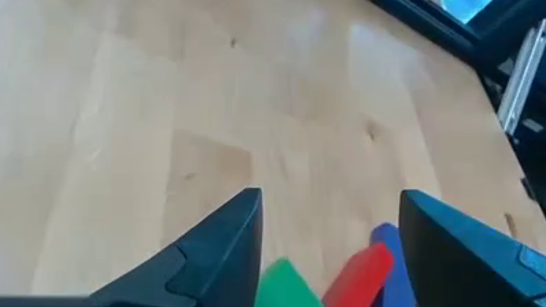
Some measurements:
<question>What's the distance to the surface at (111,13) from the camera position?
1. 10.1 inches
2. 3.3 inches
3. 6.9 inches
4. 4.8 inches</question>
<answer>1. 10.1 inches</answer>
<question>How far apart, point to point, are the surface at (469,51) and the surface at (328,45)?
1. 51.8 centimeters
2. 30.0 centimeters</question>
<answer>2. 30.0 centimeters</answer>
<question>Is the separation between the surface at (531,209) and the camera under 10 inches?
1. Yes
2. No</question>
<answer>2. No</answer>
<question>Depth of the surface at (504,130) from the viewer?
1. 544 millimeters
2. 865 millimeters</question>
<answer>1. 544 millimeters</answer>
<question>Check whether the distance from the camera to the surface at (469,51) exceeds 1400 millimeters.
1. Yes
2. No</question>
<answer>2. No</answer>
